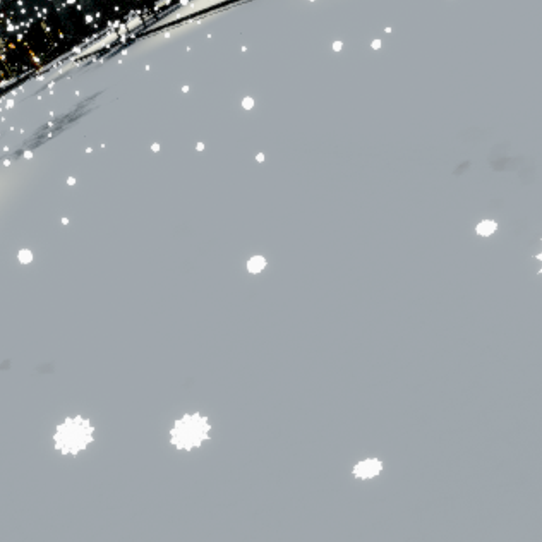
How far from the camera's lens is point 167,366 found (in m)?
4.81

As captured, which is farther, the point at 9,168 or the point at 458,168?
the point at 9,168

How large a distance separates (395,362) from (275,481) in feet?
3.81

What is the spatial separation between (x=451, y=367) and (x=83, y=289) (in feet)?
16.7

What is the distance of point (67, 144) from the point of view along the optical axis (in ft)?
56.4

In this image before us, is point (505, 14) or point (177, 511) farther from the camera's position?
point (505, 14)

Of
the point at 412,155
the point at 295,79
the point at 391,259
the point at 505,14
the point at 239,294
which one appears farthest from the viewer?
the point at 295,79

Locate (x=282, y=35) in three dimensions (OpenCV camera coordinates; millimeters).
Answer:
(122, -5811, 15641)

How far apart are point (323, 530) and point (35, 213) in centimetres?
1083

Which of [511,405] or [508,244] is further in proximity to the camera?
[508,244]

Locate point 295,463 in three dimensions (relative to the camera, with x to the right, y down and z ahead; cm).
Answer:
(16, 121, 333)

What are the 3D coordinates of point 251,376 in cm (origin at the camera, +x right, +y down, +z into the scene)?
(-16, 84, 426)

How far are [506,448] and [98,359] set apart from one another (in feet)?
12.6

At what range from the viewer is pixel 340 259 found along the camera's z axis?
523 centimetres

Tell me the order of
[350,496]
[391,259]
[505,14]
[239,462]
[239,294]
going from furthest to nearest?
[505,14] > [239,294] > [391,259] > [239,462] > [350,496]

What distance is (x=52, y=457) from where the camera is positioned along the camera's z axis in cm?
428

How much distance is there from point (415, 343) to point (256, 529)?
5.52 feet

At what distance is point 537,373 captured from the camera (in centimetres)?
335

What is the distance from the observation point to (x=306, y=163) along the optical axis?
753cm

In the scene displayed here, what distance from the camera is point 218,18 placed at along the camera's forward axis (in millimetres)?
25522

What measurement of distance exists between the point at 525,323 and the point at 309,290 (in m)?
1.77

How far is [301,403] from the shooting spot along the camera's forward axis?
3778mm

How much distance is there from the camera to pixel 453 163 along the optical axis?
593 cm
